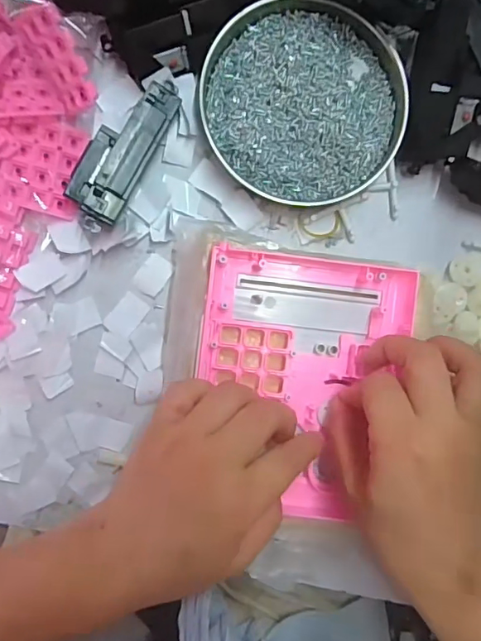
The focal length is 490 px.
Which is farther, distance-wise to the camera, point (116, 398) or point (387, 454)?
point (116, 398)

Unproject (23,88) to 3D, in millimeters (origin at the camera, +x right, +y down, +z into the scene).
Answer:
(-142, -152, 320)

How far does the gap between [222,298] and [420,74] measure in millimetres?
192

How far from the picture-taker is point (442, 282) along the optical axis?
0.363 m

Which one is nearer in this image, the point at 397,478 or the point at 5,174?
the point at 397,478

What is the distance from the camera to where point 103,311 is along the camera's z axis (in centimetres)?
33.9

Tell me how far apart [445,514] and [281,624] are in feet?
0.700

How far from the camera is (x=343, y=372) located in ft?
1.064

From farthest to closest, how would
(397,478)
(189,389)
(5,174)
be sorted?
(5,174), (189,389), (397,478)

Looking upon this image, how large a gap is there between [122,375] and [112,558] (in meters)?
0.124

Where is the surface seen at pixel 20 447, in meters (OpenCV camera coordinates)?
(-0.151, 0.088, 0.335)

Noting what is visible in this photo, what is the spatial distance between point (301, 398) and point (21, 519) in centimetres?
21.0

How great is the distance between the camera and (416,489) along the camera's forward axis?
0.249m

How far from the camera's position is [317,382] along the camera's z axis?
325 millimetres

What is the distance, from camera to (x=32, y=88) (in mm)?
323

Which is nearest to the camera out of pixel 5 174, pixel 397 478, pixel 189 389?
pixel 397 478

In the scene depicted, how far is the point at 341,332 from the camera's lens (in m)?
0.327

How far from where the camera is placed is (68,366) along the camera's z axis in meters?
0.338

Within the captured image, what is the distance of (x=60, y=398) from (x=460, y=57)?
1.129 ft

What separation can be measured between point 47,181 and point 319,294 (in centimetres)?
19.6

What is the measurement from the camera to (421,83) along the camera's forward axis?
1.052 ft

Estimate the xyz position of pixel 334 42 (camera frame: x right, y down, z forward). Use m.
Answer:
(0.063, -0.187, 0.335)

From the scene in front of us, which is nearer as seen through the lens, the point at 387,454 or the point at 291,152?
the point at 387,454
